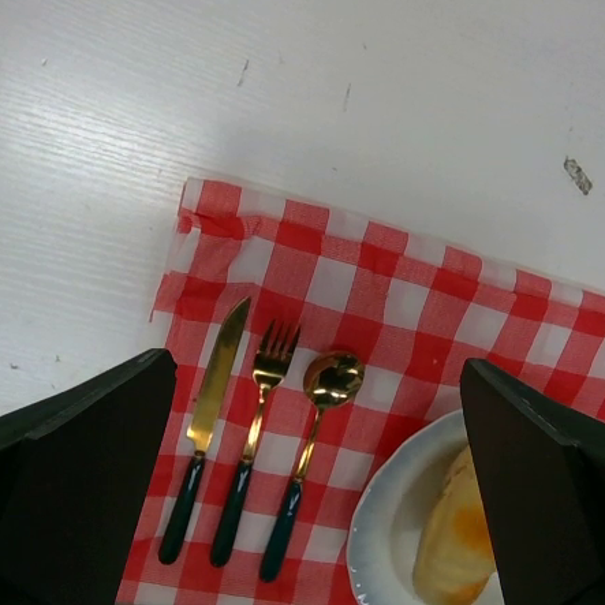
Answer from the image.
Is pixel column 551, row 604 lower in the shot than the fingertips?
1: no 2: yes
2
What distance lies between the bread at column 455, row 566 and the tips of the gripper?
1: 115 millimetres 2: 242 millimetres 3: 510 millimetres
2
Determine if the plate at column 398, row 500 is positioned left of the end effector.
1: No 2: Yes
1
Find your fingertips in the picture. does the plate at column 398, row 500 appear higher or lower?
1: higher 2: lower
2
